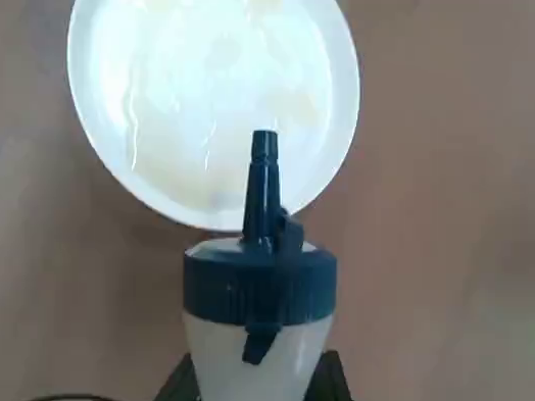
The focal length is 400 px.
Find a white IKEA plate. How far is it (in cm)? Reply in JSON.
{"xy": [177, 77], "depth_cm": 24.5}
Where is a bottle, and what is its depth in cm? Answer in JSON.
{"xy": [258, 289], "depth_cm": 10.1}
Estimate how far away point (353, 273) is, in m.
0.33
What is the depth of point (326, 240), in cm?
31.3
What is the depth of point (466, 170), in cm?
36.2
